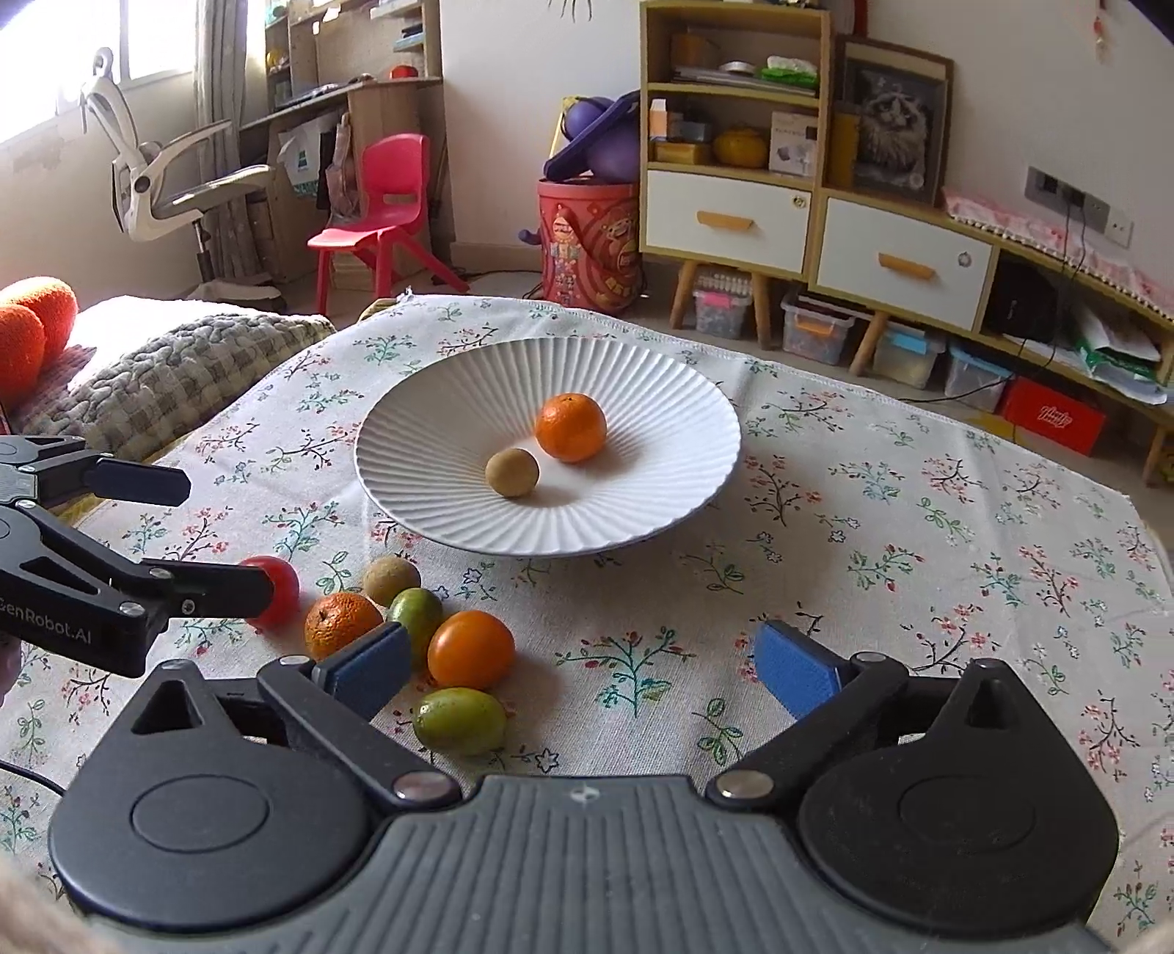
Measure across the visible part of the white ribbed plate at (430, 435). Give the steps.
Real size ≈ 20.2 cm
Edge pixels: (355, 450), (739, 443)
Size in pixels = sqrt((739 - 355)^2 + (450 - 443)^2) = 384 px
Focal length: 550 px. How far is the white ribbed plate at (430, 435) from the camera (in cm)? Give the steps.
Distance from the camera = focal length * real size / size in pixels = 550 * 20.2 / 384 = 28.9 cm
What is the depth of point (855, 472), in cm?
32.8
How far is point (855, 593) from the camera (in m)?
0.25
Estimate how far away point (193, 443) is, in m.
0.35
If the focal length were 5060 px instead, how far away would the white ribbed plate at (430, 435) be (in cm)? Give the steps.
Distance from the camera = focal length * real size / size in pixels = 5060 * 20.2 / 384 = 266.2 cm
